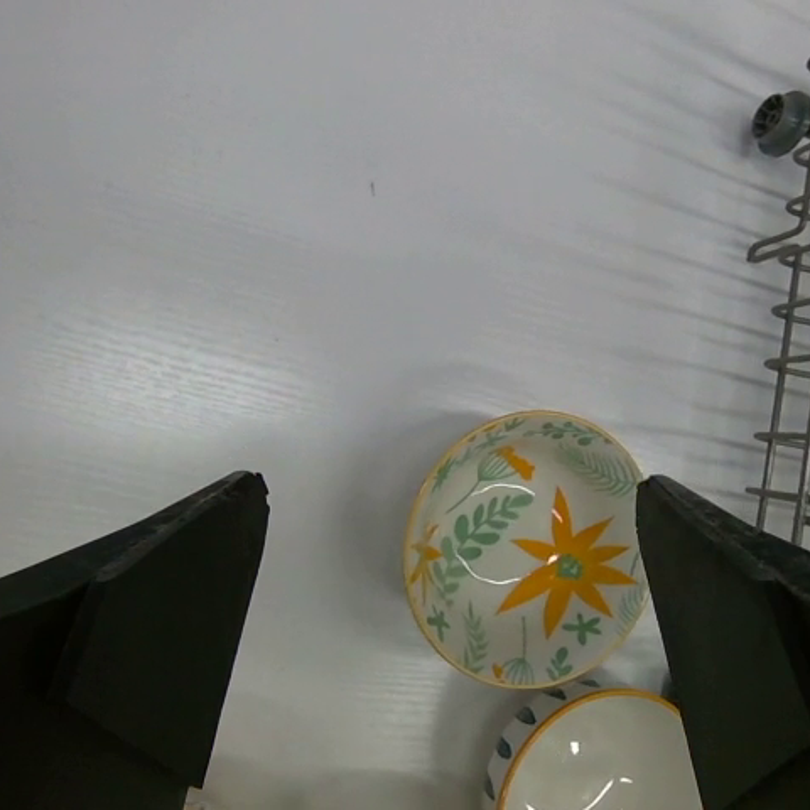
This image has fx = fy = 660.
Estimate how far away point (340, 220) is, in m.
0.317
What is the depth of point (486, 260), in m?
0.339
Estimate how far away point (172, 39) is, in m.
0.296
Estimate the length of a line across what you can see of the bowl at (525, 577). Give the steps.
Physical span ≈ 11.8 cm
Edge pixels: (513, 414), (533, 687)
Apparent span = √((533 − 513)² + (687 − 414)²) = 274 px
